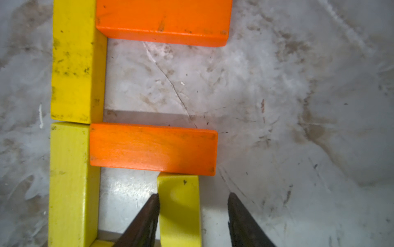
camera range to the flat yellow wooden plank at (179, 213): 94 mm.
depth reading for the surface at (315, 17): 97 mm.
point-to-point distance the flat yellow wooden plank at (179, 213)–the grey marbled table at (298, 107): 110 mm.
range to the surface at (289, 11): 98 mm.
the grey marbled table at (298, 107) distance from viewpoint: 102 mm.
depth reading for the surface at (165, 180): 93 mm.
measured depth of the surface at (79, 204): 100 mm.
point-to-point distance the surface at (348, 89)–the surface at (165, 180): 144 mm.
